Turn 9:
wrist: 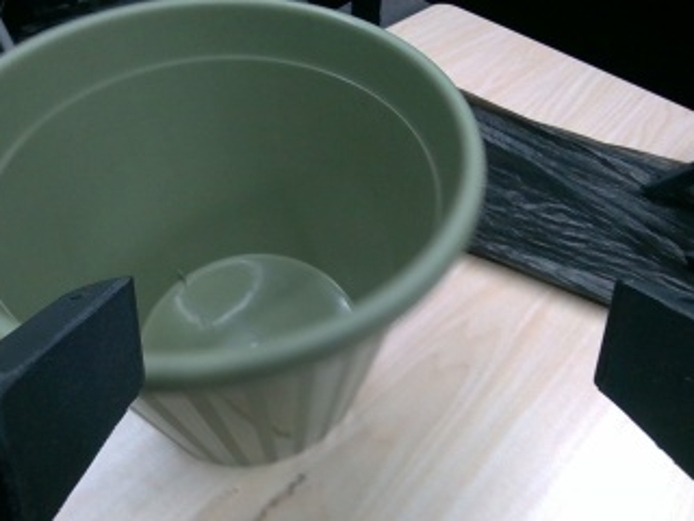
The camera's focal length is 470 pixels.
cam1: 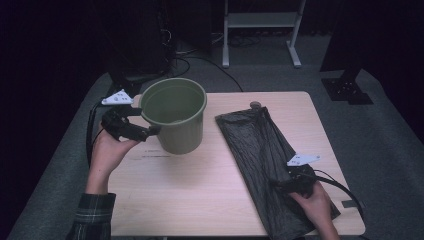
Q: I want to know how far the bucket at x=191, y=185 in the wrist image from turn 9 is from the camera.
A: 28.6 centimeters
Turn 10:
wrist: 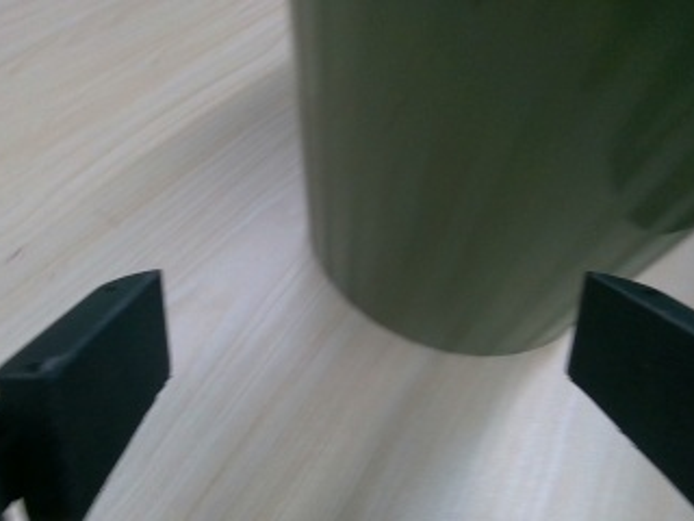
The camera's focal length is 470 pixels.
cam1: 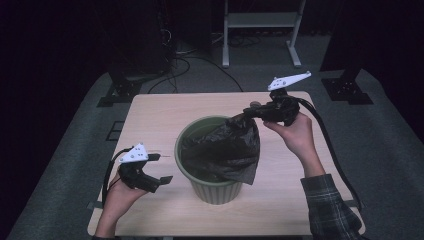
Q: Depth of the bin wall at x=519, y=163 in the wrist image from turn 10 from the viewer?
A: 12.7 centimeters
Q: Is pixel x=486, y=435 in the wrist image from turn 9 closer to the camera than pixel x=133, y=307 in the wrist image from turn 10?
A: no
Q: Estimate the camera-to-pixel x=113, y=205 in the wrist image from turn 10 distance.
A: 25.6 centimeters
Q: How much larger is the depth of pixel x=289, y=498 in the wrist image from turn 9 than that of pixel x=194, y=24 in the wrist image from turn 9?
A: 4.0 centimeters
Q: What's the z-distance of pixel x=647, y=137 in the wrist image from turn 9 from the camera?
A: 52.3 centimeters
